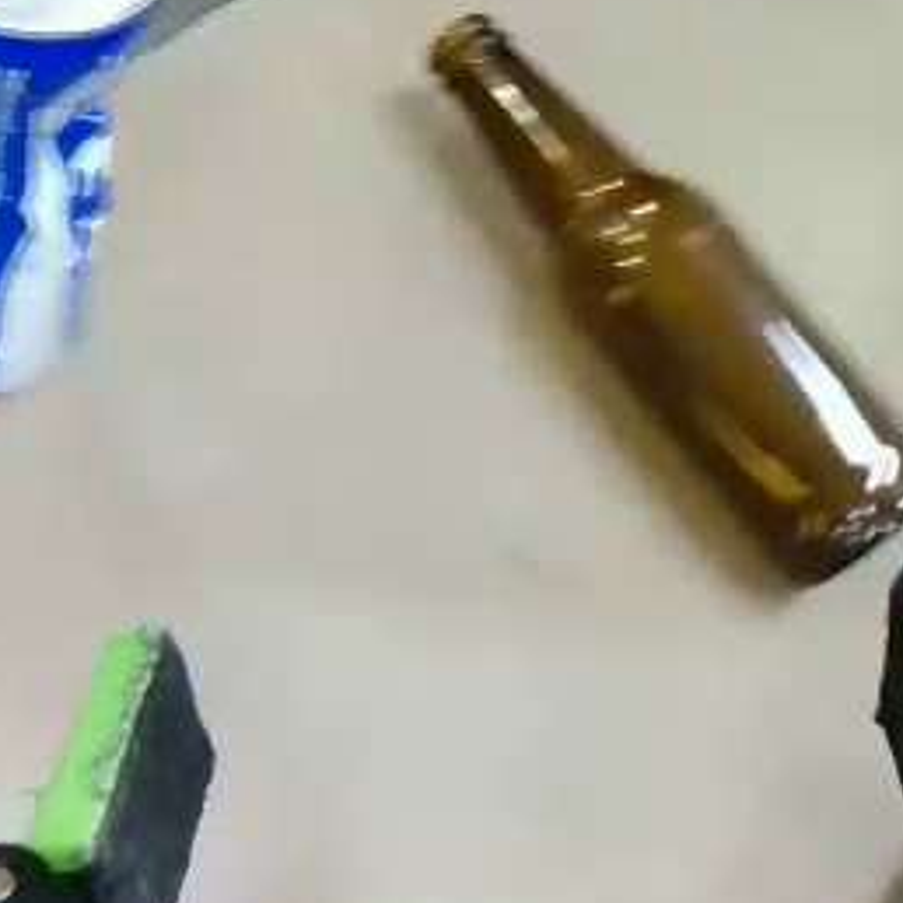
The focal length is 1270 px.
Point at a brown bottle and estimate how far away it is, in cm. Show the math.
Location: (705, 334)
Opposite edges: (452, 28), (876, 541)
Size in the image = sqrt((876 - 452)^2 + (541 - 28)^2) = 666 px
True size ≈ 18.8 cm
Distance from the camera = focal length * true size / size in the image = 1270 * 18.8 / 666 = 35.8 cm
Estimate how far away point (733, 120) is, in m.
0.462
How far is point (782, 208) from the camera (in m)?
0.448
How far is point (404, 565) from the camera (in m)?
0.306
